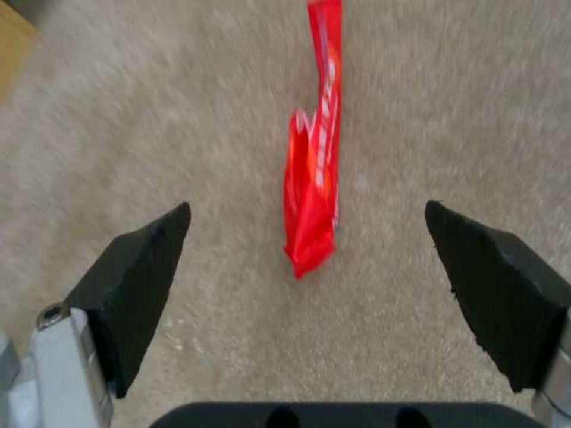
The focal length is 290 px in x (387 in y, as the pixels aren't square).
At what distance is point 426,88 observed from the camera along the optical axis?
29.0 cm

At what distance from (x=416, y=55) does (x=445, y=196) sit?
115mm

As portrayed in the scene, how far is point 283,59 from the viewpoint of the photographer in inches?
13.46

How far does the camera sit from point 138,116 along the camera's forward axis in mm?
393

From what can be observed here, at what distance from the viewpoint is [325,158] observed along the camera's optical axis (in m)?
0.277

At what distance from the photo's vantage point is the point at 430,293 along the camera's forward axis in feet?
0.857

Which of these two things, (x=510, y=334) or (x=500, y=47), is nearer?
(x=510, y=334)

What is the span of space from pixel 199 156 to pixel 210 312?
0.141m

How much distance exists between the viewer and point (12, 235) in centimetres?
42.8

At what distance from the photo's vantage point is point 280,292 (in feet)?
0.983

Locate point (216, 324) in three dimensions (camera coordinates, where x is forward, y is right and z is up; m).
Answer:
(0.314, -0.077, -0.090)

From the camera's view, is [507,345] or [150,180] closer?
[507,345]

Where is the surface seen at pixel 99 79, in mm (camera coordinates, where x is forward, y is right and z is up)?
(427, -281, 151)

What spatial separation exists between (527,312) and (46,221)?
532mm

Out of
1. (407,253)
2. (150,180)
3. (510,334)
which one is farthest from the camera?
(150,180)

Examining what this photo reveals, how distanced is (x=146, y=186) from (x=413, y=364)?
0.340 meters

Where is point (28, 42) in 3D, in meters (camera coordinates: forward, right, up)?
(0.481, -0.435, 0.217)

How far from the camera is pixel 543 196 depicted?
24.9 cm

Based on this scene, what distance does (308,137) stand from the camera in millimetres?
276

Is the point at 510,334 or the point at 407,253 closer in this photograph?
the point at 510,334

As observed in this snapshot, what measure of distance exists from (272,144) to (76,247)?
11.47 inches

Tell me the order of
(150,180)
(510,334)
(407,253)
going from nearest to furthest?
(510,334), (407,253), (150,180)

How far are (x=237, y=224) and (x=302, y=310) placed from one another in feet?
0.333
